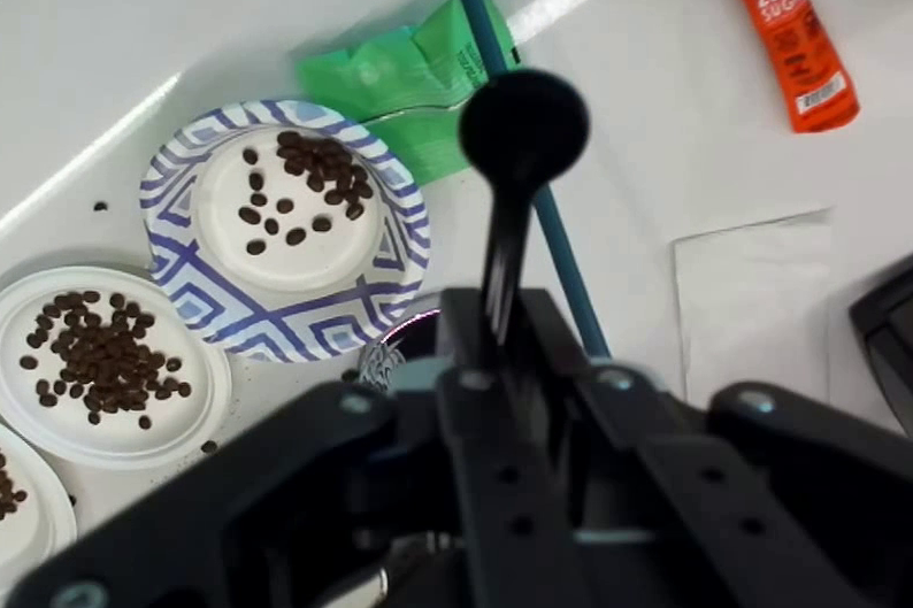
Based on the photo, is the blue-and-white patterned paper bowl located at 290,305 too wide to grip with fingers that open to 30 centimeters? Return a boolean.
False
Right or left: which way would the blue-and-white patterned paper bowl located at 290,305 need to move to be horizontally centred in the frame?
Right
